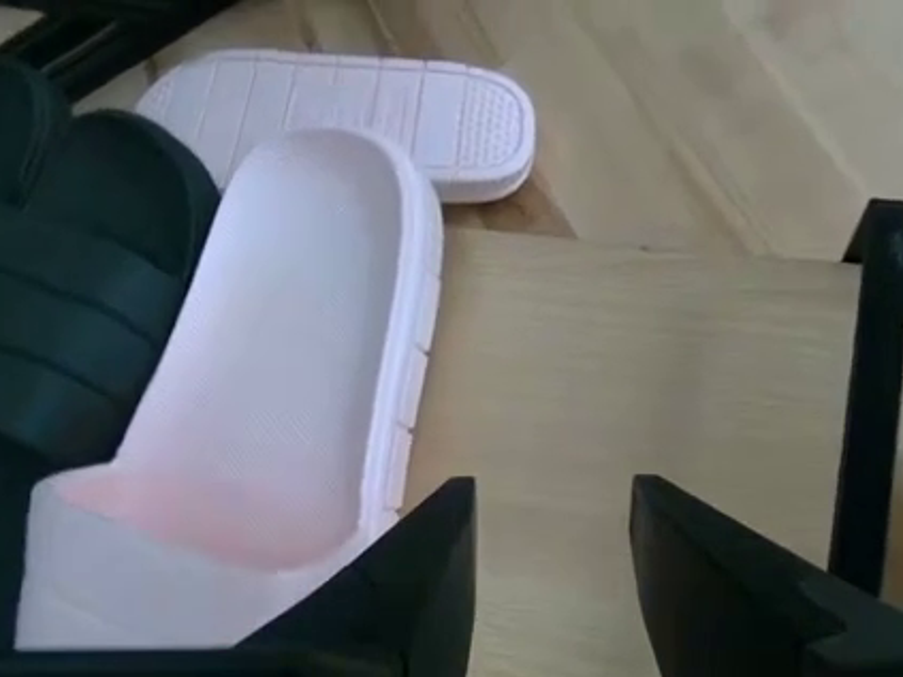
Q1. Distance, please: fingertips to the strap-up pink slide near (229, 436). Tell me briefly.
A1. I'd put it at 134 mm.

